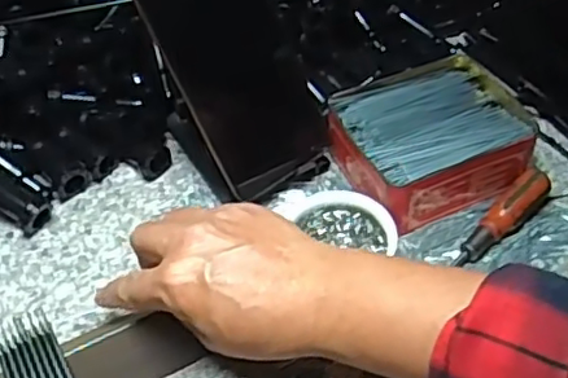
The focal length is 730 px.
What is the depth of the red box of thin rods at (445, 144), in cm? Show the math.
Opposite edges: (343, 175), (520, 103)
Real size: about 13.3 cm
Size in the image = sqrt((520 - 343)^2 + (175 - 103)^2) = 191 px
Distance = focal length * real size / size in the image = 730 * 13.3 / 191 = 50.8 cm
